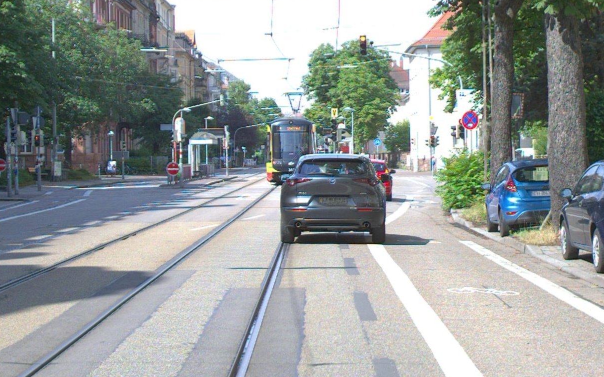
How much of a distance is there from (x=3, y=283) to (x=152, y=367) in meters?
8.54

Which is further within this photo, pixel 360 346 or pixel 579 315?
pixel 579 315

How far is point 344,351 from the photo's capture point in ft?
43.3

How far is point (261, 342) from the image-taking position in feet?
46.4

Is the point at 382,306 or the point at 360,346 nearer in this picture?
the point at 360,346

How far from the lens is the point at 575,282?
21160 millimetres

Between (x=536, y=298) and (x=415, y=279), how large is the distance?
2246 mm

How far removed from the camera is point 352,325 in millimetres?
15121

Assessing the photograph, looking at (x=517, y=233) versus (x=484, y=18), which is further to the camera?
(x=484, y=18)

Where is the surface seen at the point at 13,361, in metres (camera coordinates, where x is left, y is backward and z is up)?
(2.12, -12.62, -1.27)

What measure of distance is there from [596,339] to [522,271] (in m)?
8.63

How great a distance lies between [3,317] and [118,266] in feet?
23.6

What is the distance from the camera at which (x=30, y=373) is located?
12.0m

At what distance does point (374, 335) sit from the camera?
14449 millimetres

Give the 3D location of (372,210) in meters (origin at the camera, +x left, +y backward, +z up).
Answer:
(-1.15, -27.92, -0.36)

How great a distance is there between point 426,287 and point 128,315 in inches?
181

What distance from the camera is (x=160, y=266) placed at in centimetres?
2316

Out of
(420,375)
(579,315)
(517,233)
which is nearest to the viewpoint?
(420,375)

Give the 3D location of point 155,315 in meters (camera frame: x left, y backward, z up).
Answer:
(1.37, -16.13, -1.19)

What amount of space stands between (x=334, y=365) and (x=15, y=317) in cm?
467

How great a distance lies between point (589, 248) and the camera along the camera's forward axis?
80.2 ft

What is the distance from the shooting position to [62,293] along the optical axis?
18545 mm

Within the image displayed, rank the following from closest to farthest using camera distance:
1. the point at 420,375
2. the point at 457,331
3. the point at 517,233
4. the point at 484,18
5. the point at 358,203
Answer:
the point at 420,375 < the point at 457,331 < the point at 358,203 < the point at 517,233 < the point at 484,18
